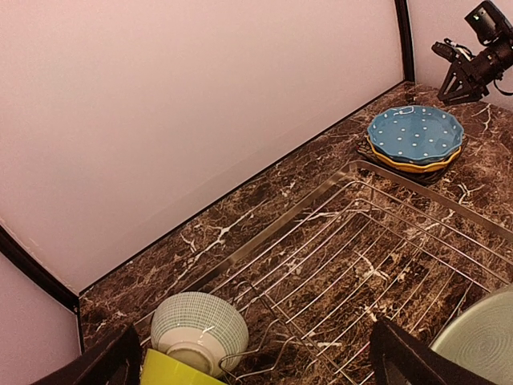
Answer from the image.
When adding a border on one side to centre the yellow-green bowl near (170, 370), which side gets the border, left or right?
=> left
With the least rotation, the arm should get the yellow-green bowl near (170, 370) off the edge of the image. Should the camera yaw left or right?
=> right
